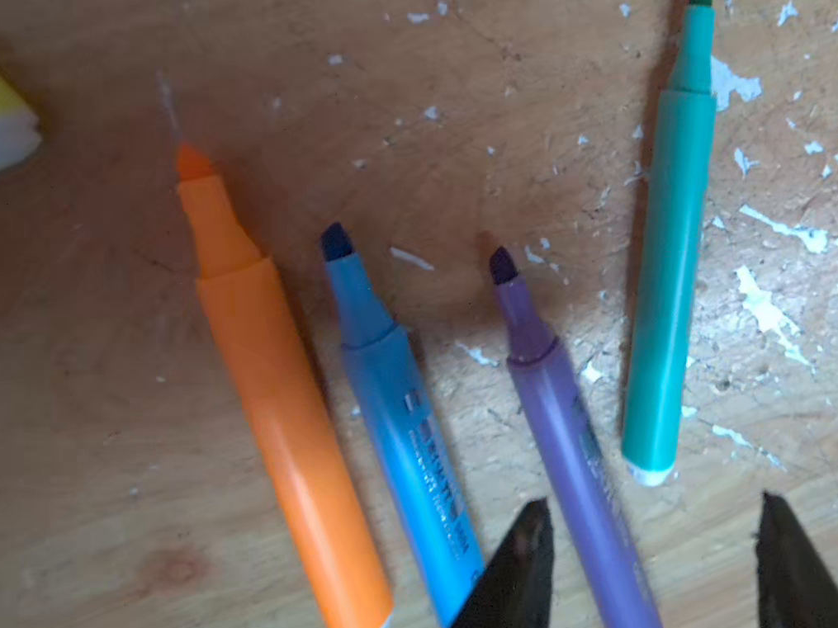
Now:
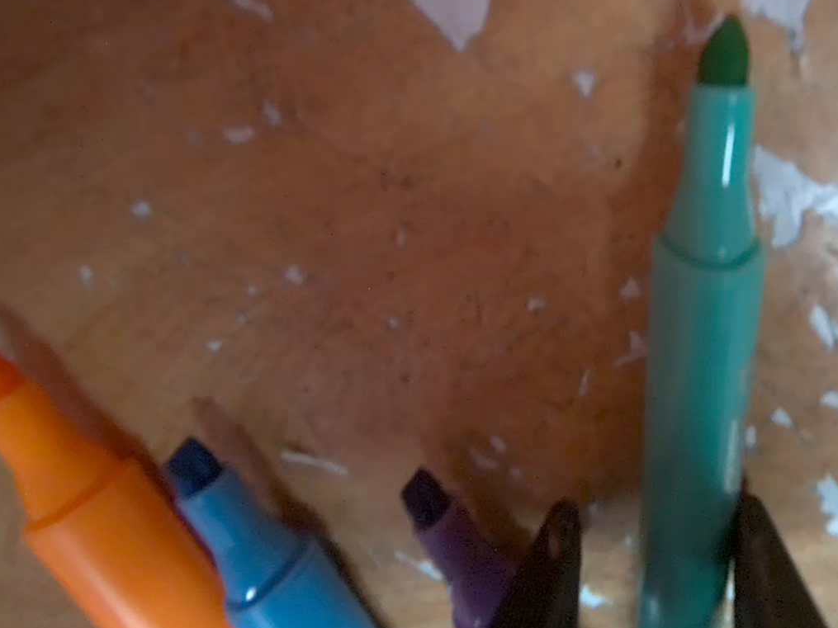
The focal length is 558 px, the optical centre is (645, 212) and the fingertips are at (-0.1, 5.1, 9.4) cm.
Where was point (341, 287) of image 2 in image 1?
[461, 123]
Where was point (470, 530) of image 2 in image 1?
[527, 296]
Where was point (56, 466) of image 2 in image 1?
[225, 236]
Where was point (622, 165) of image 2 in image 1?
[640, 57]
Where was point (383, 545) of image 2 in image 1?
[446, 337]
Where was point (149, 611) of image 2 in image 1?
[272, 362]
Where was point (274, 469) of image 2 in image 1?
[380, 263]
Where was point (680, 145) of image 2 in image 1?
[675, 41]
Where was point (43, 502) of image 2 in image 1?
[213, 260]
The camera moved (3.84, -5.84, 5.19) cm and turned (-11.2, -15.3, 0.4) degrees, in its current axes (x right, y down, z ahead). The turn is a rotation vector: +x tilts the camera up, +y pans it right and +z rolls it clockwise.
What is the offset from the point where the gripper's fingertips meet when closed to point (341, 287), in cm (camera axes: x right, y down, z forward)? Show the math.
Match in image 1: (461, 123)
Lens distortion: small
Without the rotation = (461, 123) rotated by (11.2, 15.3, -0.4) degrees = (611, 14)
Disparity in y = 14 - 287 = -273 px
Pixels from centre = 14 - 212 = -198 px
Depth = (focal length * move down - pixels from centre * move ahead) / disparity = (558 * (-5.84) - (-198) * 5.19) / (-273) = (-3258.72 - (-1027.62)) / (-273) = -2231.1 / (-273) = 8.2 cm
Right of the camera = (x - centre x) * depth / focal length = (341 - 645) * 8.2 / 558 = -4.5 cm
Down from the camera = (y - centre y) * depth / focal length = (287 - 212) * 8.2 / 558 = 1.1 cm
Offset = (right, down, depth) - fingertips = (-4.5, 1.1, 8.2) - (-0.1, 5.1, 9.4) = (-4.4, -4.0, -1.2) cm
If I closed now, would that point be between the fingertips? no
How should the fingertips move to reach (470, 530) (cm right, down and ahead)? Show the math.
Match in image 1: (527, 296)
Lens distortion: small
Without the rotation = (527, 296) rotated by (11.2, 15.3, -0.4) degrees = (679, 185)
Disparity in y = 185 - 530 = -345 px
Pixels from centre = 185 - 212 = -27 px
Depth = (focal length * move down - pixels from centre * move ahead) / disparity = (558 * (-5.84) - (-27) * 5.19) / (-345) = (-3258.72 - (-140.13)) / (-345) = -3118.59 / (-345) = 9.0 cm
Right of the camera ≈ -2.9 cm
Down from the camera ≈ 4.8 cm
Offset = (right, down, depth) - fingertips = (-2.9, 4.8, 9.0) - (-0.1, 5.1, 9.4) = (-2.8, -0.3, -0.4) cm
If I closed now, would that point be between the fingertips? maybe
